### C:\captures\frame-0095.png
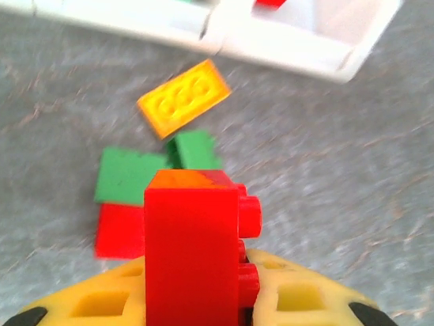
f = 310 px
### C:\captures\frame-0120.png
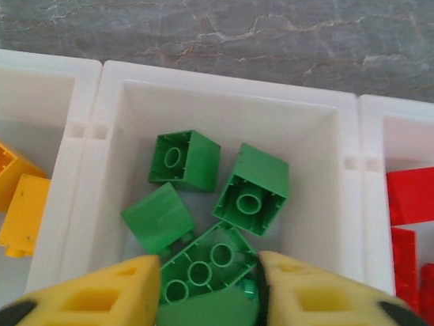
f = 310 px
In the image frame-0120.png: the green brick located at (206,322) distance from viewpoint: 9 centimetres
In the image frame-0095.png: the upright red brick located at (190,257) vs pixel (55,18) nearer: the upright red brick located at (190,257)
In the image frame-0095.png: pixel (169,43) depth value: 24 centimetres
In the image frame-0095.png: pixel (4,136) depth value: 19 centimetres
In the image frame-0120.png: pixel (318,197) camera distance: 16 centimetres
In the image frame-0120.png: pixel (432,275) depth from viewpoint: 20 centimetres
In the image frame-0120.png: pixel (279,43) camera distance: 25 centimetres
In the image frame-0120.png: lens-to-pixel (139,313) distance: 8 centimetres
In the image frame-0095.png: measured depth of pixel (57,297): 7 centimetres
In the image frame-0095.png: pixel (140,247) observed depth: 18 centimetres
